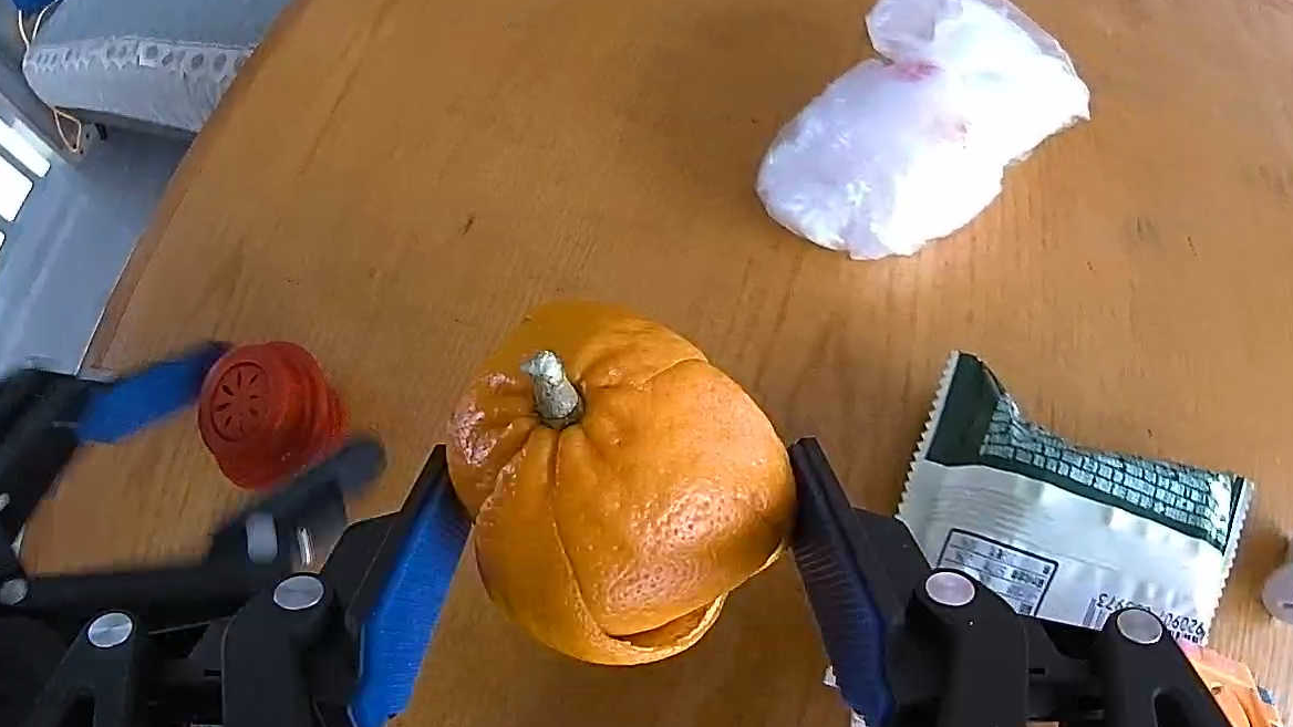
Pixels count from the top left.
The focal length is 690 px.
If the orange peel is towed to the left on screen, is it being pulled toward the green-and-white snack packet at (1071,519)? No
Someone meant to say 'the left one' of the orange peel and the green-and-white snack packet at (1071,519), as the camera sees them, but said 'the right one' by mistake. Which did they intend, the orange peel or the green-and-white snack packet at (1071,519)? The orange peel
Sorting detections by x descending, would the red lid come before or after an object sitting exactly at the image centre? After
